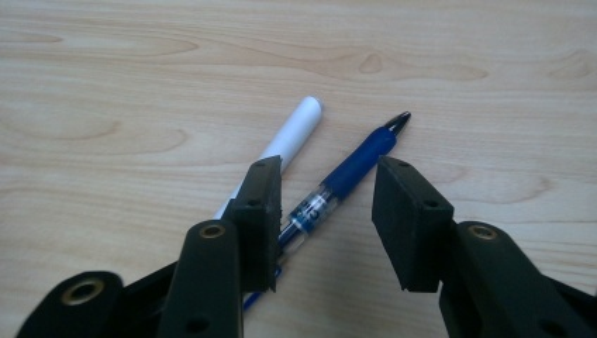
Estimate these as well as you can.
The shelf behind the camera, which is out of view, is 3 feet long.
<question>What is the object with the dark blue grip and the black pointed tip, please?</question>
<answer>It is a pen with a clear section in its barrel.</answer>
<question>quick q: the white marker @ (293, 133) under 30 cm from the cam?</question>
<answer>yes</answer>
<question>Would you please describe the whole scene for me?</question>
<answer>A blue pen and a white pen-like object lie diagonally next to each other on a light wood-grain surface. The two black jaws of a gripper reach in from the bottom of the view, partly covering them.</answer>
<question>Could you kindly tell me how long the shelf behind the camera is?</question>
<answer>3 feet</answer>
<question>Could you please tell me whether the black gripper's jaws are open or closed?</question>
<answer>They are open.</answer>
<question>Estimate depth: the surface at (96, 121). Answer in centimetres.</question>
<answer>16.8 cm</answer>
